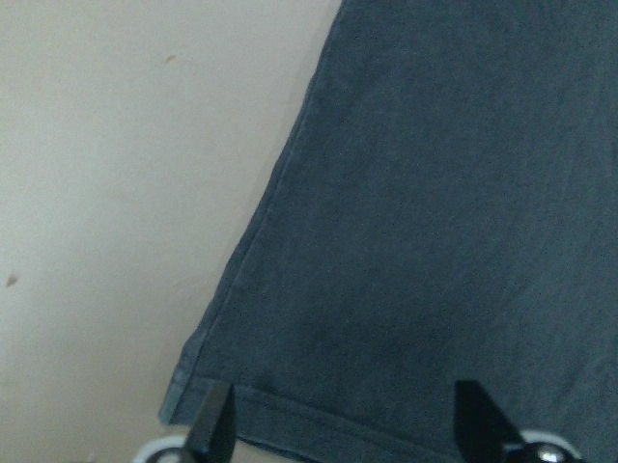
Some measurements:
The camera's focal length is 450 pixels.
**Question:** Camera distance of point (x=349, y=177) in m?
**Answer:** 0.221 m

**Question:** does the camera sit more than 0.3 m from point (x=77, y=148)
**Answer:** no

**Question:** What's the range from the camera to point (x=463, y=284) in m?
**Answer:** 0.220 m

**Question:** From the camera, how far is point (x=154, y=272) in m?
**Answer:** 0.205 m

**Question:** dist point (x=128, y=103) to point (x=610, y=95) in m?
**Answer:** 0.267 m

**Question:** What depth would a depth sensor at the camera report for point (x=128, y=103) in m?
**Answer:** 0.210 m

